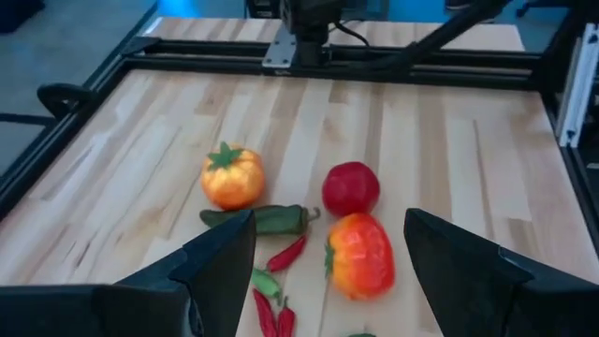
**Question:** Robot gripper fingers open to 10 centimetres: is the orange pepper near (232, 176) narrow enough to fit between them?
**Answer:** Yes.

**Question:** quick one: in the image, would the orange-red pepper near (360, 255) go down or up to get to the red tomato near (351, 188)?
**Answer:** Up.

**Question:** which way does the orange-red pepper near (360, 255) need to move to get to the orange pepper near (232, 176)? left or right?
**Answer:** Left.

